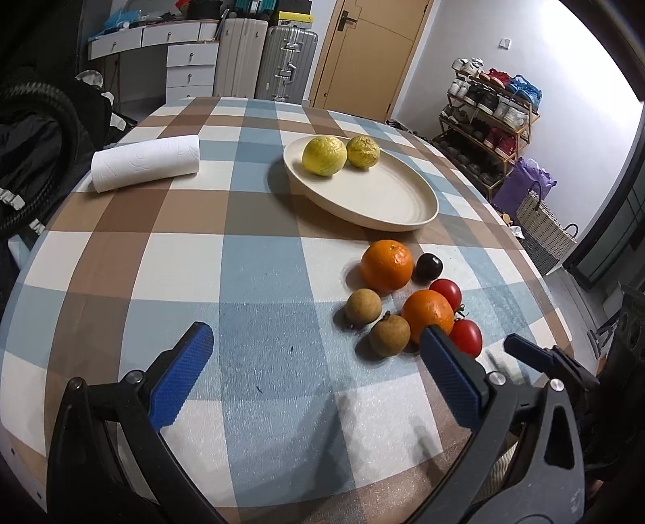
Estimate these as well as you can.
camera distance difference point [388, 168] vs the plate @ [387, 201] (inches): 2.3
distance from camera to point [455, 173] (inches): 19.3
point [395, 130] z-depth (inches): 23.3
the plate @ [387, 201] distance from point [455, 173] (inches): 13.1
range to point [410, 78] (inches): 78.6
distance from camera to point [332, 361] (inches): 5.8
